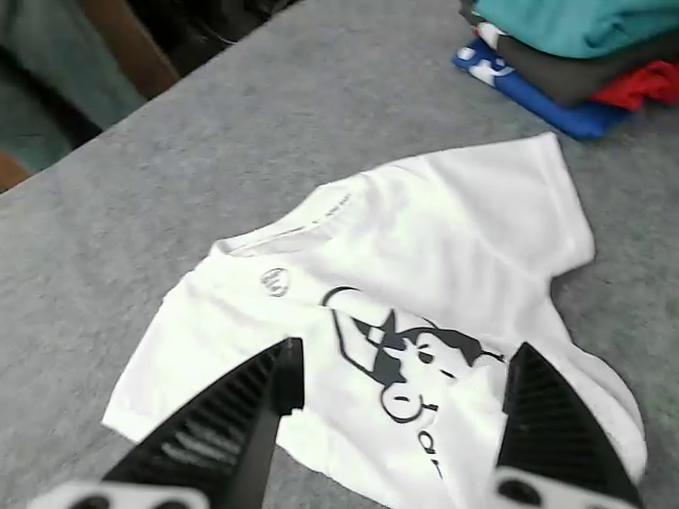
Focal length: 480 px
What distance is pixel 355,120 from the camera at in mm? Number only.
412
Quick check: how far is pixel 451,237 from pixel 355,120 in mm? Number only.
136
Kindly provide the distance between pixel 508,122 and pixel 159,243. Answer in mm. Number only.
300
